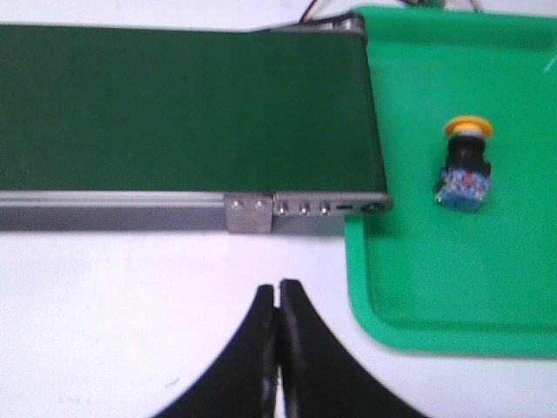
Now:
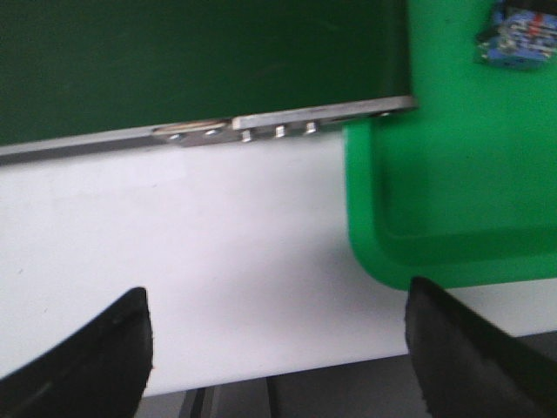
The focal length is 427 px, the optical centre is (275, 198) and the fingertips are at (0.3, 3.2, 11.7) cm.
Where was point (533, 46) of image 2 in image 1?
[468, 190]
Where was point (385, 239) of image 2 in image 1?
[376, 308]
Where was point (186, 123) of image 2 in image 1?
[244, 193]
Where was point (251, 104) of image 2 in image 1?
[287, 187]
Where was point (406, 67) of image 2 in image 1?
[384, 179]
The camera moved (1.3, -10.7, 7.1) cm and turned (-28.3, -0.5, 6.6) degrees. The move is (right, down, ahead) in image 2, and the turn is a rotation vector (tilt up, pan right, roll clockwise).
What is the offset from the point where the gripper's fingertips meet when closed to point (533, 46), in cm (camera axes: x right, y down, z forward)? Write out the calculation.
Same point in image 1: (468, 190)
Lens distortion: small
With the camera's turn undone = (468, 190) rotated by (28.3, 0.5, -6.6) degrees = (488, -71)
Disparity in y = -71 − 46 = -117 px
Pixels from centre = -71 − 198 = -269 px
Depth = (focal length × move down − pixels from centre × move ahead) / disparity = (427 × (-10.7) − (-269) × 7.1) / (-117) = (-4568.9 − (-1909.9)) / (-117) = -2659 / (-117) = 22.7 cm
Right of the camera ≈ 13.5 cm
Down from the camera ≈ -8.0 cm
From the fingertips = (right, down, depth) − fingertips = (13.5, -8.0, 22.7) − (0.3, 3.2, 11.7) = (13.2, -11.2, 11.0) cm
Between the fingers? no
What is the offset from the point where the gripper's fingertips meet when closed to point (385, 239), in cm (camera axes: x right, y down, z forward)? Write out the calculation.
Same point in image 1: (376, 308)
Lens distortion: small
With the camera's turn undone = (376, 308) rotated by (28.3, 0.5, -6.6) degrees = (380, 80)
Disparity in y = 80 − 239 = -159 px
Pixels from centre = 80 − 198 = -118 px
Depth = (focal length × move down − pixels from centre × move ahead) / disparity = (427 × (-10.7) − (-118) × 7.1) / (-159) = (-4568.9 − (-837.8)) / (-159) = -3731.1 / (-159) = 23.5 cm
Right of the camera = (x − centre x) × depth / focal length = (385 − 275) × 23.5 / 427 = 6.1 cm
Down from the camera = (y − centre y) × depth / focal length = (239 − 198) × 23.5 / 427 = 2.3 cm
From the fingertips = (right, down, depth) − fingertips = (6.1, 2.3, 23.5) − (0.3, 3.2, 11.7) = (5.8, -0.9, 11.8) cm
Between the fingers? no
